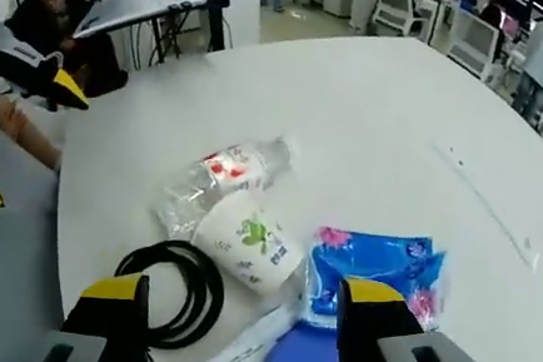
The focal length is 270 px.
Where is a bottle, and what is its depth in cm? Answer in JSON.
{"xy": [248, 165], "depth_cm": 26.6}
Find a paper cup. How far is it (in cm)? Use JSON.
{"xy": [237, 233], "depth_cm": 20.5}
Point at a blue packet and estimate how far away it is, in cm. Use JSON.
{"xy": [407, 264], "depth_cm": 18.1}
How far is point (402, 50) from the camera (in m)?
0.672
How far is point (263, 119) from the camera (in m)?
0.406
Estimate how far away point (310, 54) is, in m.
0.590
